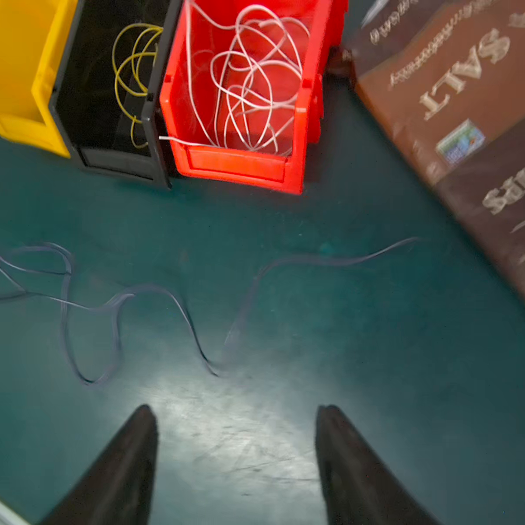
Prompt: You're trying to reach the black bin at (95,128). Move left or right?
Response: Left

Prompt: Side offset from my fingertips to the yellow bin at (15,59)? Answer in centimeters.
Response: Left by 26.0 centimeters

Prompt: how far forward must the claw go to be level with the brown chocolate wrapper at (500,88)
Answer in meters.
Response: 0.179 meters

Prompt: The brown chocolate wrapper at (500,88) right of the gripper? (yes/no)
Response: Yes

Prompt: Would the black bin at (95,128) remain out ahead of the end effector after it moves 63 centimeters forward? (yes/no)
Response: No

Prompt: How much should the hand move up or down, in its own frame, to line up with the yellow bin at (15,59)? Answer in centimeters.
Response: Up by 12.6 centimeters

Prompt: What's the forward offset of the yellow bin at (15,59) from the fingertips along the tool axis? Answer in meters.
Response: 0.342 meters

